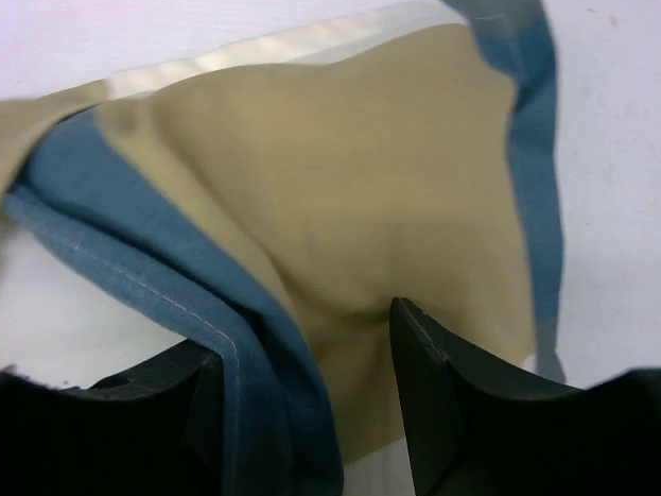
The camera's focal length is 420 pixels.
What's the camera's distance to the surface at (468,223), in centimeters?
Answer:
18.6cm
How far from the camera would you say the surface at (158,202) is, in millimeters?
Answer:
149mm
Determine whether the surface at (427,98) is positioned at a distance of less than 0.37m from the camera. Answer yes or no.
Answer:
Yes
